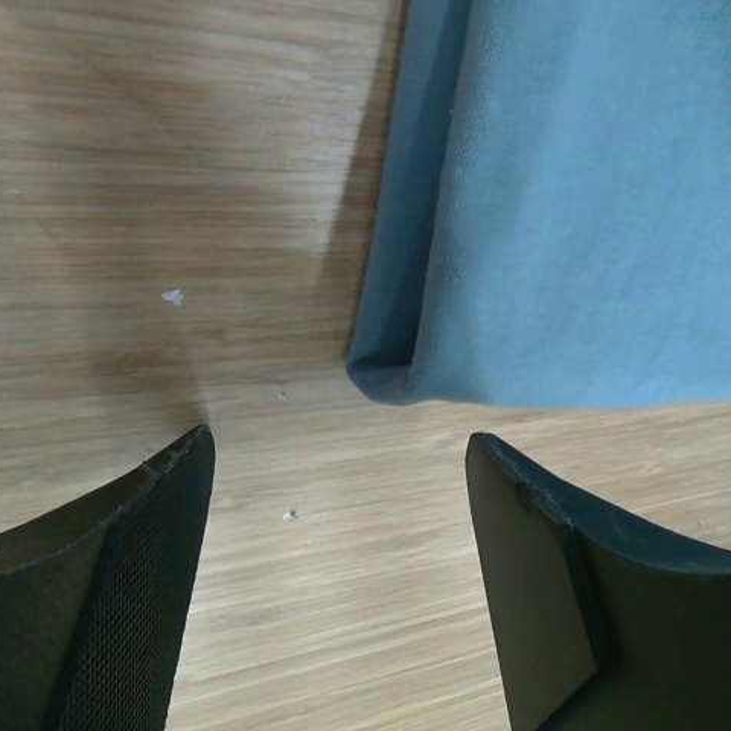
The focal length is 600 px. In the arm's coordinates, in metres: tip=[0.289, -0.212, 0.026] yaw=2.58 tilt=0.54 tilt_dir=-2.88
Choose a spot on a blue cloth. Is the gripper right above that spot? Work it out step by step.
Blue cloth: pixel (611, 212)
Where the gripper would land: (323, 411)
Error right in the picture ~ 0.069 m
Error up in the picture ~ 0.053 m
Picture right, in the arm's axes = (cos(yaw), sin(yaw)) = (cos(2.58), sin(2.58)) = (-0.846, 0.533)
Picture up, in the arm's axes = (-sin(yaw), cos(yaw)) = (-0.533, -0.846)
Move = error right * picture right + error up * picture up = 0.069 * (-0.846, 0.533) + 0.053 * (-0.533, -0.846) = (-0.087, -0.008) m
Target = tip + move = (0.289, -0.212) + (-0.087, -0.008) = (0.202, -0.220) m
Distance to move = sqrt((-0.087)**2 + (-0.008)**2) = 0.087 m
Lined up (within 0.02 m)? 0.087 >= 0.02, so no
